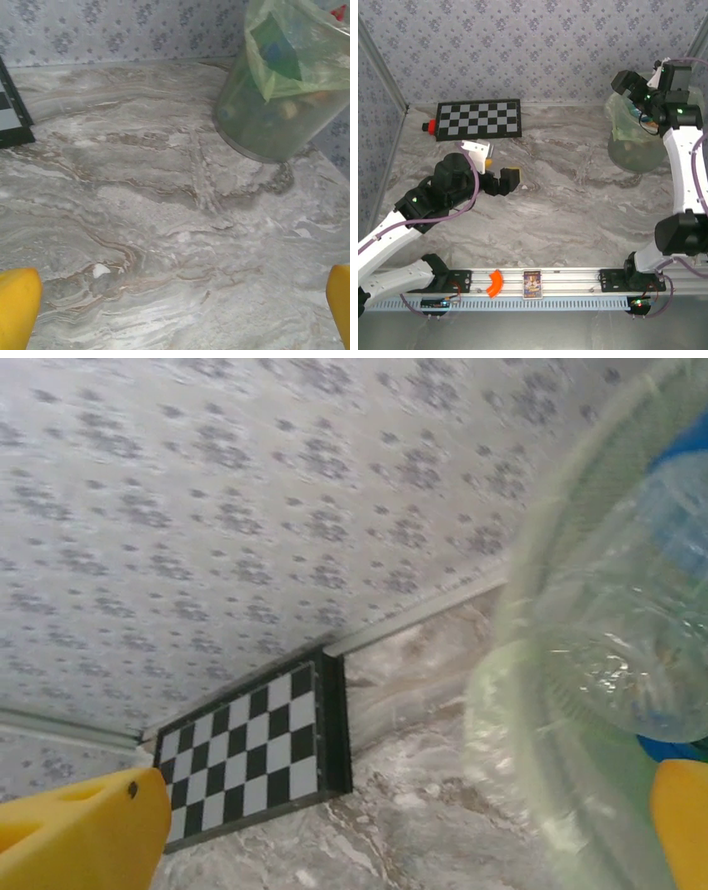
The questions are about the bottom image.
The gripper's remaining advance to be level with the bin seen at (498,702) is 7 centimetres.
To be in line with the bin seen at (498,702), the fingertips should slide 3 centimetres to the right.
